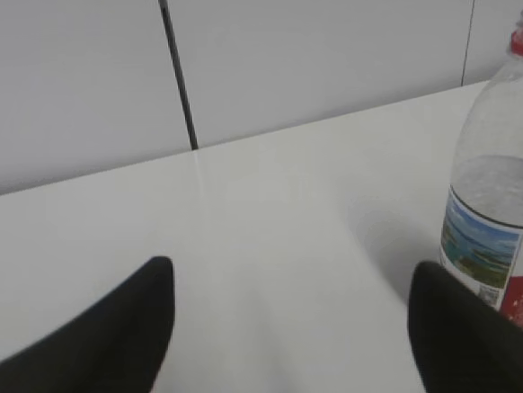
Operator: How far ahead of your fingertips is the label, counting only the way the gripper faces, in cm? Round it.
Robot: 11cm.
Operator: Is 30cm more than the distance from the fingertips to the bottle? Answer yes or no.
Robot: Yes.
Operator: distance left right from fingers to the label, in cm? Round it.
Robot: Right 11cm.
